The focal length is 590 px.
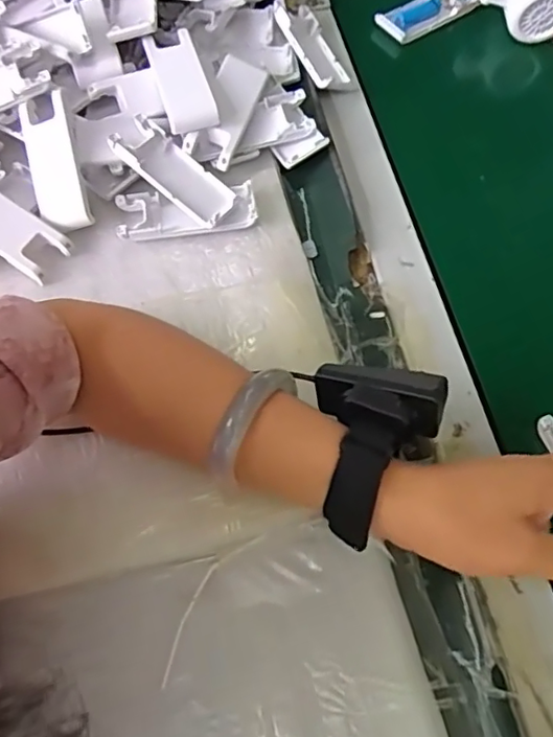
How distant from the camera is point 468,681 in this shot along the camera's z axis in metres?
0.338

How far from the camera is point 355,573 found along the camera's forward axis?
0.349m

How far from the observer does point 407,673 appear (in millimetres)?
332

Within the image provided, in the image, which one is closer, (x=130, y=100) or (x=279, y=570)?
(x=279, y=570)

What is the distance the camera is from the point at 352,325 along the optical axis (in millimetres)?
422

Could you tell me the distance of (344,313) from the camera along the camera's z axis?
427 millimetres

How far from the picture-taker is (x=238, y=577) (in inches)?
13.77

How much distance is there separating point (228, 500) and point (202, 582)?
1.92 inches

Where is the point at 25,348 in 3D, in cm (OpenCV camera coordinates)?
(-12.4, -1.0, 28.7)

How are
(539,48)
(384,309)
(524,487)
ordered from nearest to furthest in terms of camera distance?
(524,487), (384,309), (539,48)

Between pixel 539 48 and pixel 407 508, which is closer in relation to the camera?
pixel 407 508

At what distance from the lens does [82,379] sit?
0.320 m

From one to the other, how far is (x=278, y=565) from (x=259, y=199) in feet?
0.873

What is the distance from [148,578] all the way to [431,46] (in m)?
0.561

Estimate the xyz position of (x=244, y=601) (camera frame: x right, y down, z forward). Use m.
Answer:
(-0.019, 0.134, 0.346)

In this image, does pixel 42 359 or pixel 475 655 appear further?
pixel 475 655

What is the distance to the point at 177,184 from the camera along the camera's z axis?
1.461 ft

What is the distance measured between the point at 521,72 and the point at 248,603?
0.555 metres

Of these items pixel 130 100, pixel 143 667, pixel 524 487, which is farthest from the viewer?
pixel 130 100

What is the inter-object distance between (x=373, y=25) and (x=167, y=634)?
0.548 metres

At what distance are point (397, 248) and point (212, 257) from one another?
14.2 centimetres

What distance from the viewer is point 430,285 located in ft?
1.442

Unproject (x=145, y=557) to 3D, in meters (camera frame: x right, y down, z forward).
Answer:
(-0.077, 0.111, 0.348)
